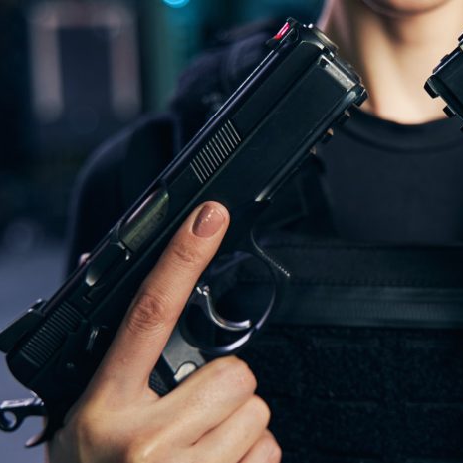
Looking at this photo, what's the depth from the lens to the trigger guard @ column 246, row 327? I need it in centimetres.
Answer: 49.0
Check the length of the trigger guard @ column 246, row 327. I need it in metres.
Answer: 0.059
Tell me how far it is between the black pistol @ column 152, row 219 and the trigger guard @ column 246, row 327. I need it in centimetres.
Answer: 5.7
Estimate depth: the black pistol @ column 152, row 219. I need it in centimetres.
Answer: 49.1
